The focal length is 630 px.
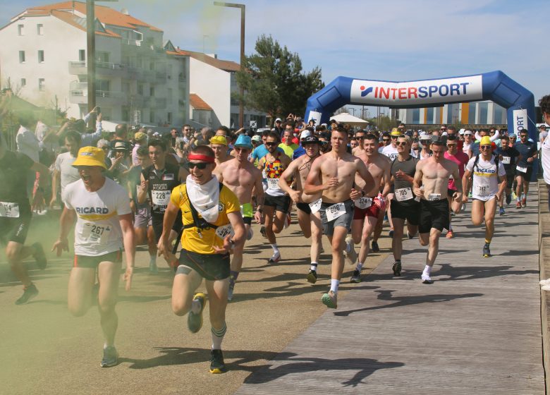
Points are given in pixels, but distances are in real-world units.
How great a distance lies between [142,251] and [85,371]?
5789 mm

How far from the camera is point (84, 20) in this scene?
17.9 feet

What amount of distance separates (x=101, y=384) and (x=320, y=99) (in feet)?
60.9

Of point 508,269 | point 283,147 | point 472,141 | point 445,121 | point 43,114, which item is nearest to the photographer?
point 43,114

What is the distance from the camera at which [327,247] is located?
11352 millimetres

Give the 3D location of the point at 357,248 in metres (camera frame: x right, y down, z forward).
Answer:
(1.49, 0.92, 11.31)

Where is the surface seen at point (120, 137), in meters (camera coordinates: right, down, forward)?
(-2.06, -0.79, 8.41)

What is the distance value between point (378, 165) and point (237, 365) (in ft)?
16.3

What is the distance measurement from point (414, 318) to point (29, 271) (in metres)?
5.36

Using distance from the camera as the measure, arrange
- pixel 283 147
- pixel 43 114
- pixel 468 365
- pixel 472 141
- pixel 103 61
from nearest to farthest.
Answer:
pixel 468 365
pixel 103 61
pixel 43 114
pixel 283 147
pixel 472 141

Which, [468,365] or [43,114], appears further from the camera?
[43,114]

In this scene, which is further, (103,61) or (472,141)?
(472,141)

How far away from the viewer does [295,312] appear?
6906 millimetres

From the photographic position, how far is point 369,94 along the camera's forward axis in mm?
22375

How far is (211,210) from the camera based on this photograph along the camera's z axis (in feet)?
16.5

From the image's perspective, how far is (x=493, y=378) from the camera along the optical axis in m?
4.86

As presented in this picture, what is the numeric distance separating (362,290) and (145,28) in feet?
14.0

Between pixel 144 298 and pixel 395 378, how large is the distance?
355cm

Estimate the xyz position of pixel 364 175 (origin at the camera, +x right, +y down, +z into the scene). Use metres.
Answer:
(1.09, -0.26, 7.68)

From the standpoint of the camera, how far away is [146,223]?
8602 mm

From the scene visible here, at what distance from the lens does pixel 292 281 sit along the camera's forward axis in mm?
8609

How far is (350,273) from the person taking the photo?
924 centimetres

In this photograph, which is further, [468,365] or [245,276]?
[245,276]
